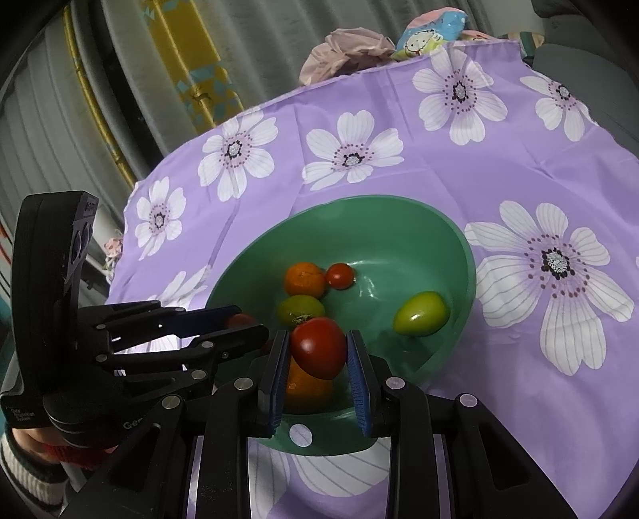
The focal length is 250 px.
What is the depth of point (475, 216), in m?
0.263
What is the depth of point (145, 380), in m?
0.080
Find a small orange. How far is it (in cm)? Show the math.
Location: (304, 278)
Edges: (285, 277), (325, 281)
Apparent span = √((325 - 285)² + (281 - 277)²) = 40 px
Real span ≈ 4.1 cm
Distance from the camera = focal length · real span / apparent span = 250 · 4.1 / 40 = 25.6 cm
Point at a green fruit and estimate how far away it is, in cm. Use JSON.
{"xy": [424, 312], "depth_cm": 16.6}
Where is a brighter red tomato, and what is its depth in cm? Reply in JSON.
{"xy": [318, 343], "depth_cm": 10.7}
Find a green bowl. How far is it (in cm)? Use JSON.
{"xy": [402, 247], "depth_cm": 21.9}
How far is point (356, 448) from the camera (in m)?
0.085
